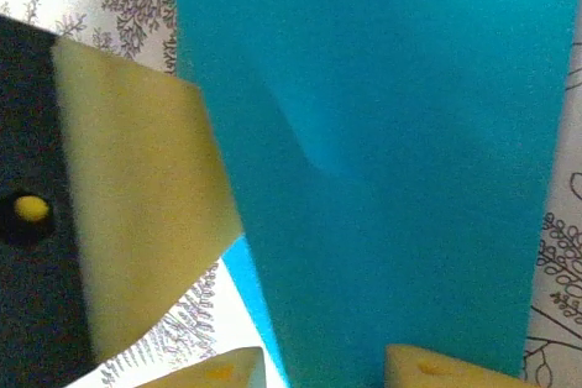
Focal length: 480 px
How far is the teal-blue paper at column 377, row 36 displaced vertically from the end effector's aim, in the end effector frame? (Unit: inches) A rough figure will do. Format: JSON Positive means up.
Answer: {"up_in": 2}
